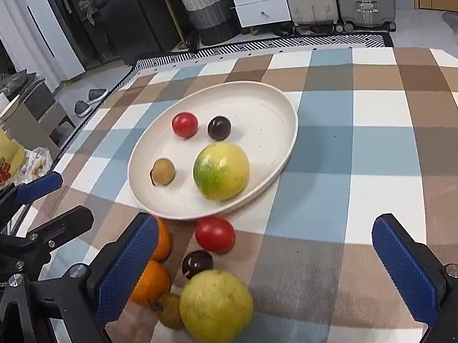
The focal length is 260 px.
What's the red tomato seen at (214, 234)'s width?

roughly 3.3 cm

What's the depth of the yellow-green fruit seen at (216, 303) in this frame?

roughly 12.8 cm

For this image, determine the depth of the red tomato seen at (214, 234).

roughly 18.5 cm

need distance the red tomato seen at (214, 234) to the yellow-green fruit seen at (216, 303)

roughly 6.3 cm

